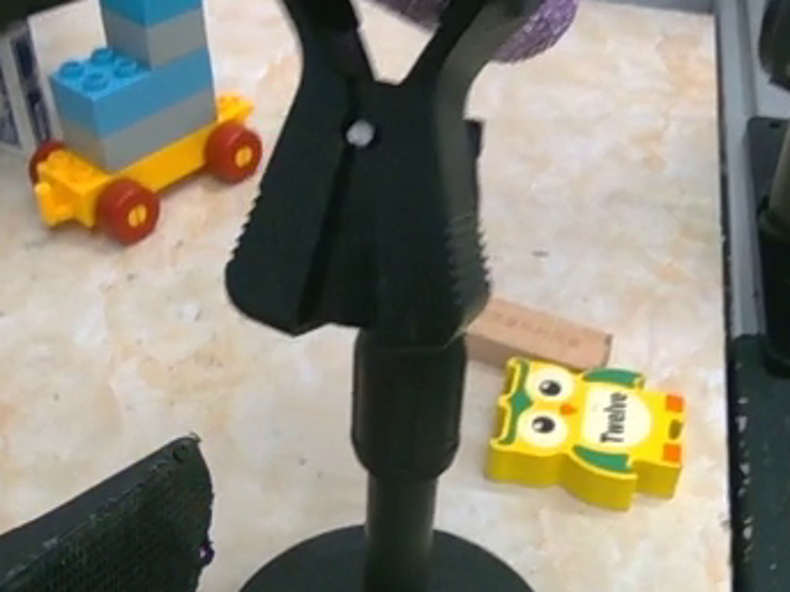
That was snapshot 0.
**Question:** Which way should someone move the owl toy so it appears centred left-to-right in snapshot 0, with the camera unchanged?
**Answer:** left

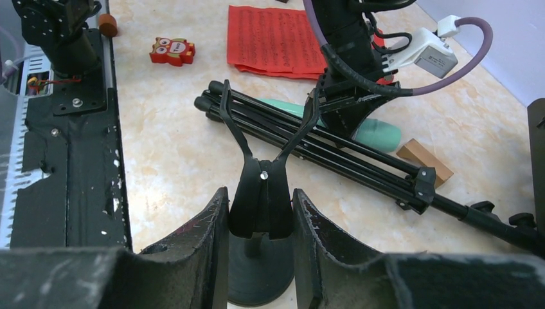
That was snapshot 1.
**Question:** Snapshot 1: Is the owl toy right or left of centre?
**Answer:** left

